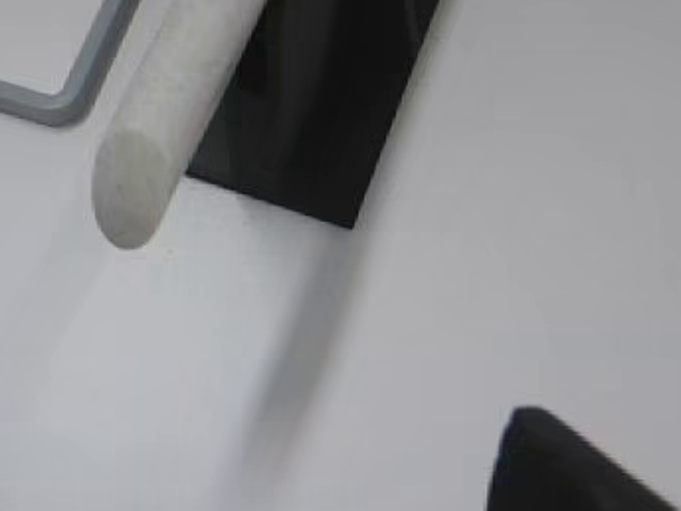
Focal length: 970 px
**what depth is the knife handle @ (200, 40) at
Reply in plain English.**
22.0 cm or so.

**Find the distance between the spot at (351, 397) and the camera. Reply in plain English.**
Depth: 34.2 cm.

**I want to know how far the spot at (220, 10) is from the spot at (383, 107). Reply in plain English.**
Close to 16.2 cm.

